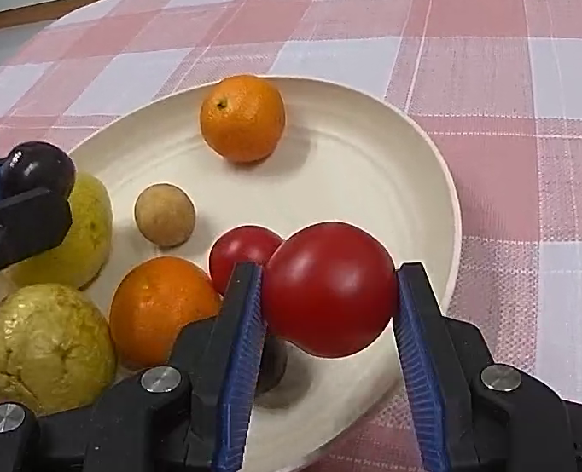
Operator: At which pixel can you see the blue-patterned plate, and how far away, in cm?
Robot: not in view
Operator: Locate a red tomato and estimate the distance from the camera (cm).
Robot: column 328, row 287, 10.8 cm
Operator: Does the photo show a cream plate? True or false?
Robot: true
